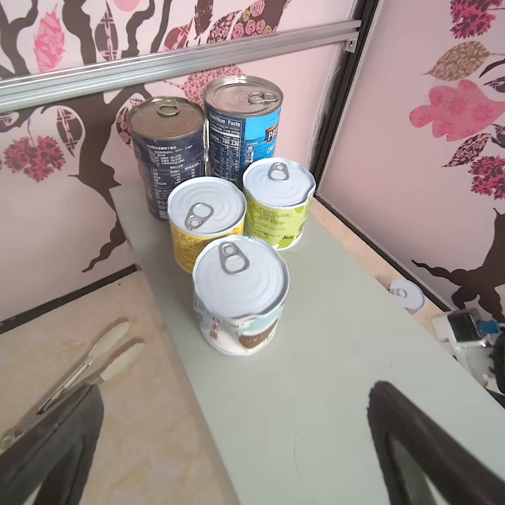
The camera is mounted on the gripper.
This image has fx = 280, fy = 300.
- distance from fingertips to the green can: 22.7 cm
- the silver tin lid near [240, 95] observed depth: 30.2 cm
- alignment offset from the gripper axis to the silver tin lid near [240, 95]: Right by 1.3 cm; up by 8.1 cm
